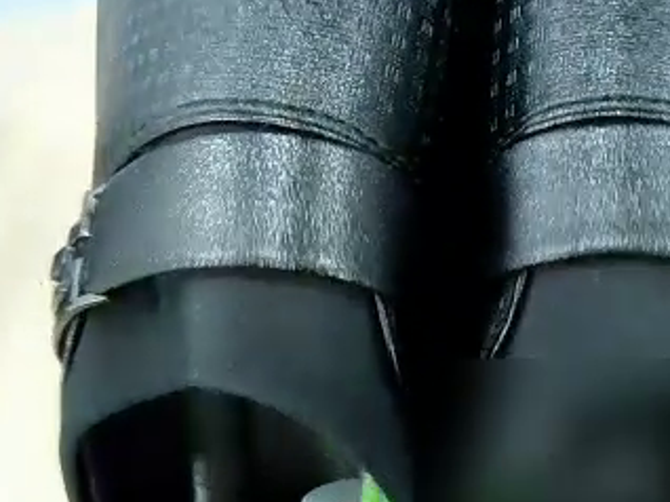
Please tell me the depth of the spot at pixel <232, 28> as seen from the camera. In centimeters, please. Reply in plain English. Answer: Looking through the camera, the spot at pixel <232, 28> is about 11.5 centimeters away.
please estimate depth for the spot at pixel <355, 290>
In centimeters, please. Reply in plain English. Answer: The distance between the lens and the spot at pixel <355, 290> is 10.8 centimeters.
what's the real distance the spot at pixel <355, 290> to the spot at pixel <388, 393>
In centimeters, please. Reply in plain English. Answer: The distance from the spot at pixel <355, 290> to the spot at pixel <388, 393> is 1.5 centimeters.
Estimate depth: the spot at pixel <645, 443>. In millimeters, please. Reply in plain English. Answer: The spot at pixel <645, 443> is at a depth of 84 millimeters.
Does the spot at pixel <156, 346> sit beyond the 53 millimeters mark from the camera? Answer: yes
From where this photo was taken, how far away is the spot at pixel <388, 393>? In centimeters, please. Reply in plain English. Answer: The distance from the camera to the spot at pixel <388, 393> is 10.7 centimeters.
